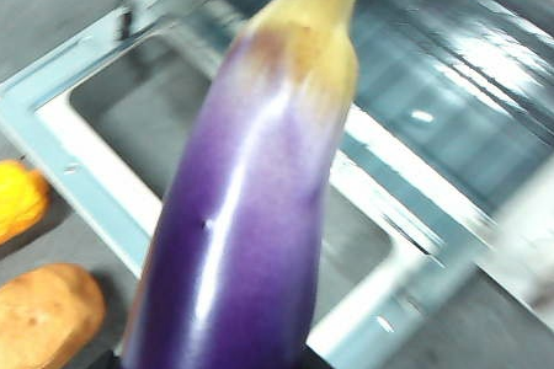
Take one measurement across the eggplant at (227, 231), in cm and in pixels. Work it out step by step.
Actual span ≈ 2.8 cm
Edges: (160, 221), (320, 245)
Span in pixels = √((320 - 160)² + (245 - 221)²) = 162 px
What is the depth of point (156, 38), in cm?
44.3
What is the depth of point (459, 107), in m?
0.368
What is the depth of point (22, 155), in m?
0.404
